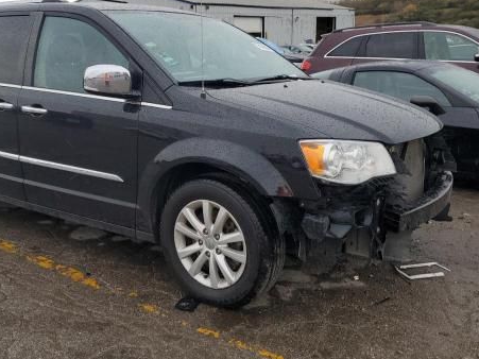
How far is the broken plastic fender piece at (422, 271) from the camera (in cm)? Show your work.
Edges: (397, 273), (449, 268)
Actual size ≈ 34.3 cm
Size in pixels = √((449 − 397)² + (273 − 268)²) = 52 px
Focal length ≈ 550 px
Distance from the camera = focal length × actual size / size in pixels = 550 × 34.3 / 52 = 362.8 cm
